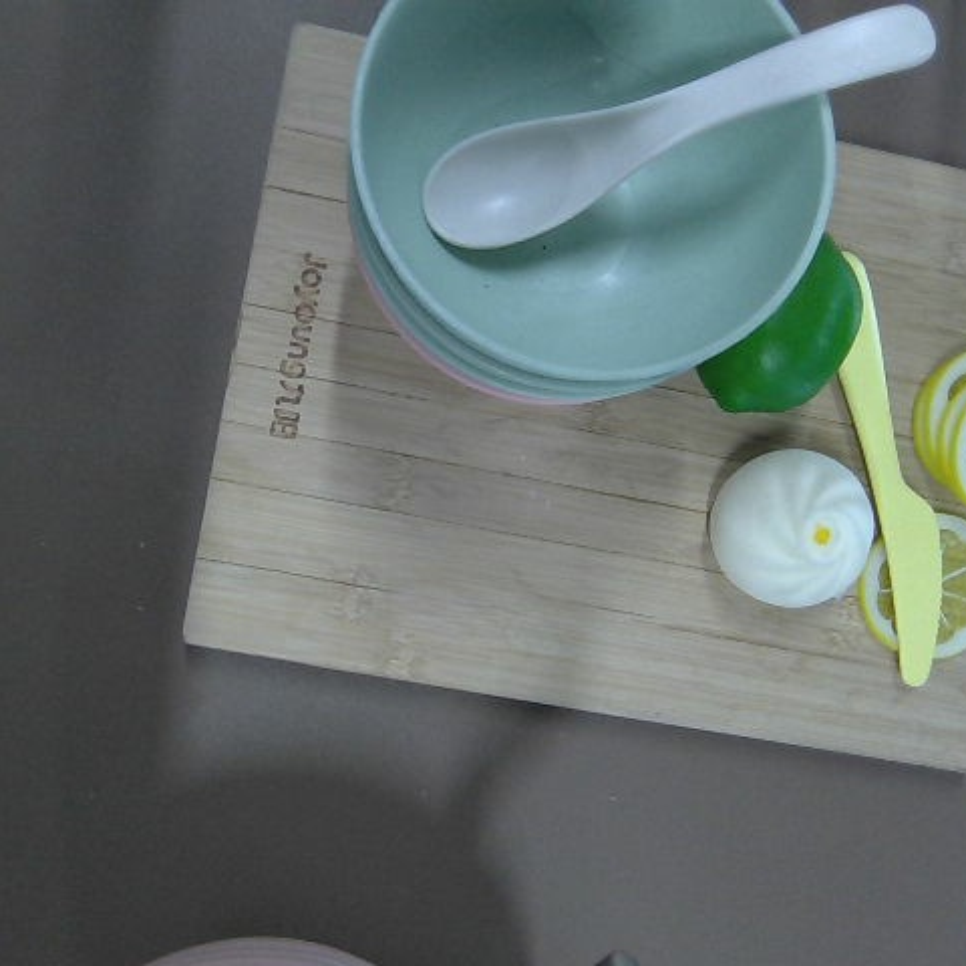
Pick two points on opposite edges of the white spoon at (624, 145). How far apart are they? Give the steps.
Physical size ≈ 14.7 cm
Edges: (425, 212), (934, 42)
Size in the image = √((934 - 425)² + (212 - 42)²) = 537 px
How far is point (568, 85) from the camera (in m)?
0.301
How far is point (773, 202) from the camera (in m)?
0.274
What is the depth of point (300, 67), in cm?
34.9
